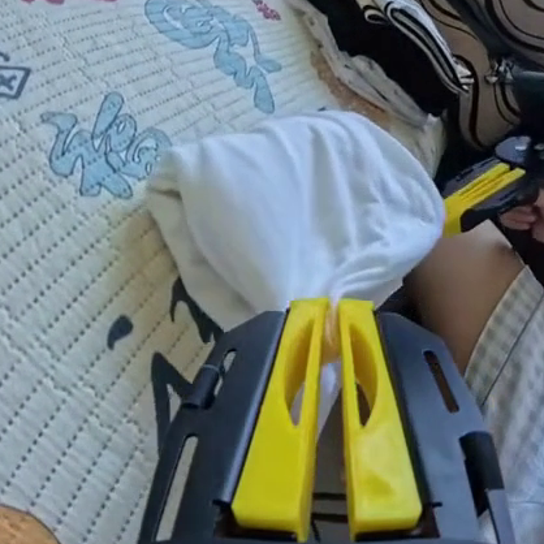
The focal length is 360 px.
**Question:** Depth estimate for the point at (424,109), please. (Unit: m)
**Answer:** 0.686 meters

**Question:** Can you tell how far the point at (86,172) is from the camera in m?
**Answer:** 0.236 meters

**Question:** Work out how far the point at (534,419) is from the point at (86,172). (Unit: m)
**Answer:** 0.490 meters

